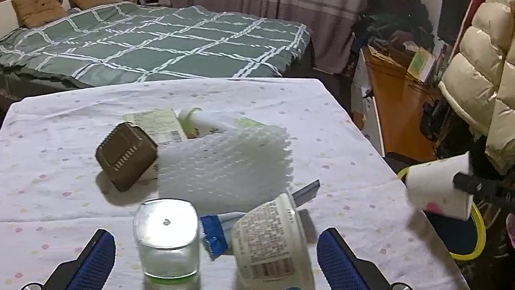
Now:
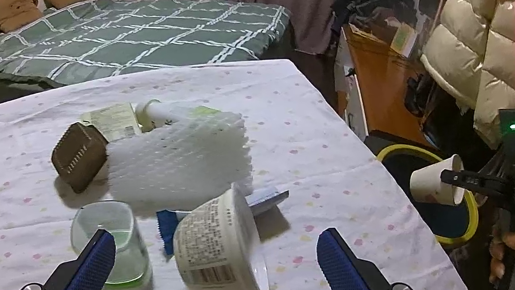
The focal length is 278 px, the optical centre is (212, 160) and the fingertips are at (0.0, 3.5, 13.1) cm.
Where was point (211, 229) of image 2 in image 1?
[274, 227]
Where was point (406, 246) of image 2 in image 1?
[423, 257]
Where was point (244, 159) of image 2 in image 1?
[286, 170]
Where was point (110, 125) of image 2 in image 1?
[155, 128]
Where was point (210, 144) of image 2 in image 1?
[257, 154]
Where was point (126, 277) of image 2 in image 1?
[182, 272]
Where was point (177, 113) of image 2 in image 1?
[224, 123]
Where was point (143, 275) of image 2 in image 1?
[196, 272]
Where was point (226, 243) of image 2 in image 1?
[289, 239]
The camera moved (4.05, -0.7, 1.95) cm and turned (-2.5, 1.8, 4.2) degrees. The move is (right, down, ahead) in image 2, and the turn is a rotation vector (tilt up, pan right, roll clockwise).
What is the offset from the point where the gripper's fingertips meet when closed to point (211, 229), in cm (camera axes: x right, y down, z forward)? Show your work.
Same point in image 1: (274, 227)
Lens distortion: small
With the camera's turn undone = (274, 227) rotated by (2.5, -1.8, -4.2) degrees = (269, 210)
Shift in x = 269 - 211 = 58 px
Pixels from centre = 269 - 212 = 57 px
Depth = (focal length · move right - pixels from centre · move ahead) / shift = (278 · 4.05 - 57 · 1.95) / 58 = (1125.9 - 111.15) / 58 = 1014.75 / 58 = 17.5 cm
Right of the camera = (x - centre x) · depth / focal length = (211 - 212) · 17.5 / 278 = -0.1 cm
Down from the camera = (y - centre y) · depth / focal length = (229 - 160) · 17.5 / 278 = 4.3 cm
Offset = (right, down, depth) - fingertips = (-0.1, 4.3, 17.5) - (0.0, 3.5, 13.1) = (-0.1, 0.8, 4.4) cm
If I closed now, would that point be between the fingertips? no
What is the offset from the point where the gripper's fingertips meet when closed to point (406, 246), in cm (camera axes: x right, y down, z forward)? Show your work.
Same point in image 1: (423, 257)
Lens distortion: too large to triangulate
Depth ≈ 23.5 cm
Right of the camera ≈ 21.0 cm
Down from the camera ≈ 9.3 cm
Offset = (right, down, depth) - fingertips = (21.0, 9.3, 23.5) - (0.0, 3.5, 13.1) = (21.0, 5.8, 10.4) cm
If I closed now, would that point be between the fingertips? no
